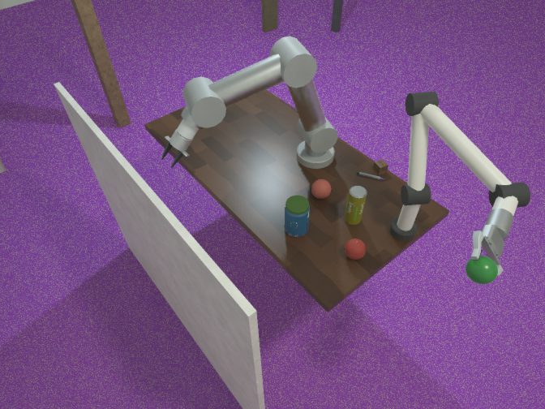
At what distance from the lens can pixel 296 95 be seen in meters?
1.286

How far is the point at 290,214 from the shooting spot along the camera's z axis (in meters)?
1.224

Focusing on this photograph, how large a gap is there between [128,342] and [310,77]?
52.59 inches

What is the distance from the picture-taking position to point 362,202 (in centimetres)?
124.9

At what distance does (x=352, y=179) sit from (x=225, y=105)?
1.781 feet

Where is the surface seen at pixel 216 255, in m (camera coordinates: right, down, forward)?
(-0.287, 0.257, 2.055)

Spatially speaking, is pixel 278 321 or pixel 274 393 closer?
pixel 274 393

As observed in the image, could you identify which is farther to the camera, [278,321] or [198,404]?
[278,321]

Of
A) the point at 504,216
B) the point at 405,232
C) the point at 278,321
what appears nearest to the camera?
the point at 504,216

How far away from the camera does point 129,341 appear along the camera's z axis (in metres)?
1.754

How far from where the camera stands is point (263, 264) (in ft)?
6.614

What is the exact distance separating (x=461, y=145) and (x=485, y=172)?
8.5 cm

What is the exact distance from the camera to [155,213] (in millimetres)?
1048

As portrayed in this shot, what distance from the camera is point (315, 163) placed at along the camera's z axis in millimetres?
1487

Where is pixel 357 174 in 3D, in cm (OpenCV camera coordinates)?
(30.6, -11.0, 148.3)

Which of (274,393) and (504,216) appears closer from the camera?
(504,216)

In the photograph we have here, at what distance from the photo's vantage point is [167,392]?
1611mm

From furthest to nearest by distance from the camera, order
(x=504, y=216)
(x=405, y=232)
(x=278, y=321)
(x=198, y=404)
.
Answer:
1. (x=278, y=321)
2. (x=198, y=404)
3. (x=405, y=232)
4. (x=504, y=216)

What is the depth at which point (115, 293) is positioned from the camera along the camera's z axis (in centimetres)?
191.2

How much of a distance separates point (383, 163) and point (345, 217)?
0.284m

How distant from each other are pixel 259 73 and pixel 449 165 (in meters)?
1.701

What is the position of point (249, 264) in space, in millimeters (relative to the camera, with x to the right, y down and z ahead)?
(-115, 299, 2013)

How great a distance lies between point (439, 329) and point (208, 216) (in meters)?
1.257
